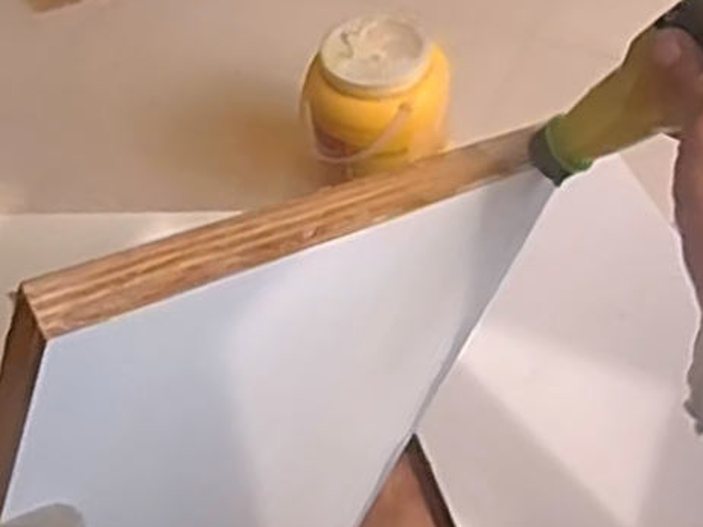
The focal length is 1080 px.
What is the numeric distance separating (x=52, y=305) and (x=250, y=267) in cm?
8.3

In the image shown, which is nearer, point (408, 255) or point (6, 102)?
point (408, 255)

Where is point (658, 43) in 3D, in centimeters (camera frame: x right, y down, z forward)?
(13.7, -9.8, 46.8)

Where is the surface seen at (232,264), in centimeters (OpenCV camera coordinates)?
(-4.6, 0.0, 42.3)

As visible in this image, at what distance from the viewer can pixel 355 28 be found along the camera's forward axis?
3.842ft

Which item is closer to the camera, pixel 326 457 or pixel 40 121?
pixel 326 457

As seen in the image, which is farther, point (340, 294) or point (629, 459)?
point (629, 459)

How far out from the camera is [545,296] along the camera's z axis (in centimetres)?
111.1

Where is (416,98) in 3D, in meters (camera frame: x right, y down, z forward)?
(0.069, -0.176, 1.139)

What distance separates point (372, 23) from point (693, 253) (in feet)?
2.650

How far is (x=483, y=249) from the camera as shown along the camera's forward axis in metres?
0.583

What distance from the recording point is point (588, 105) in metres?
0.521

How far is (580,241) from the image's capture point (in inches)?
42.62

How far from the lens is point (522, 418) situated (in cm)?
95.0

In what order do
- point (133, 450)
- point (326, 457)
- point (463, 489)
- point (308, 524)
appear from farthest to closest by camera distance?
point (463, 489) > point (308, 524) > point (326, 457) > point (133, 450)

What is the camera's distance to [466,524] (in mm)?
890

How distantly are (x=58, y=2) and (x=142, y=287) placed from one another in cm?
132.7

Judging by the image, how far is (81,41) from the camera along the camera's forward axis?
1.572m

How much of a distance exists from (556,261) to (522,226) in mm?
516

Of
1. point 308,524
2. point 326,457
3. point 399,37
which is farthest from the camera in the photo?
point 399,37

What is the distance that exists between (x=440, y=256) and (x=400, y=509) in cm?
42.5

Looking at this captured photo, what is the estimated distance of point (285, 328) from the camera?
1.587ft

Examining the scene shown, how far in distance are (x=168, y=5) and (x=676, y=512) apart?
1.070 m
